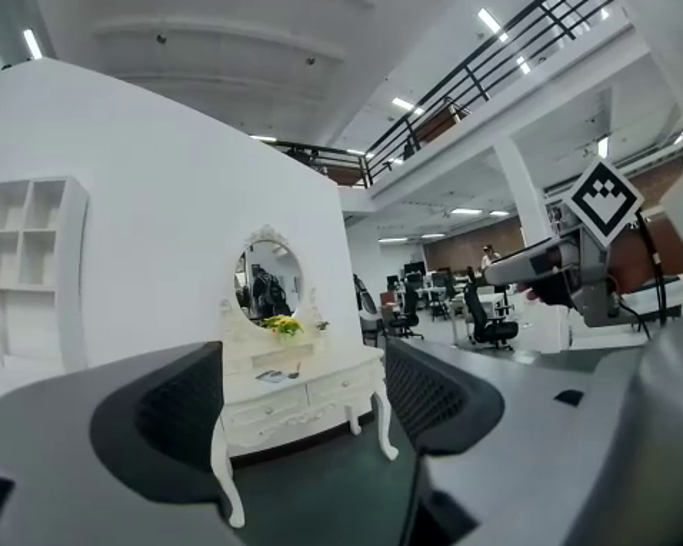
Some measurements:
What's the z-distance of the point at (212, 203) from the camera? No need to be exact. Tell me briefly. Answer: Roughly 4 ft.
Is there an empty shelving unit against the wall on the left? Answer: Yes, a white shelving unit with empty compartments stands on the left.
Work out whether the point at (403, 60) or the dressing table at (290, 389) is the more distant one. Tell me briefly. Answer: I think the point at (403, 60).
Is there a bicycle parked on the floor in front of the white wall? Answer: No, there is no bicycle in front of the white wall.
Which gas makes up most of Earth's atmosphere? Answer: Nitrogen
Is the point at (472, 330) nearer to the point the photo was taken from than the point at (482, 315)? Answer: no
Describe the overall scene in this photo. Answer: A gripper's two dark-padded jaws frame an ornate white vanity with an oval mirror and yellow flowers, set against a white wall. Behind it to the right is an open office area with black chairs and desks, beneath an upper level with a dark railing. Another robotic device with a black-and-white marker is visible on the right.
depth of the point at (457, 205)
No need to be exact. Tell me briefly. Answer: It's about 16 ft away.
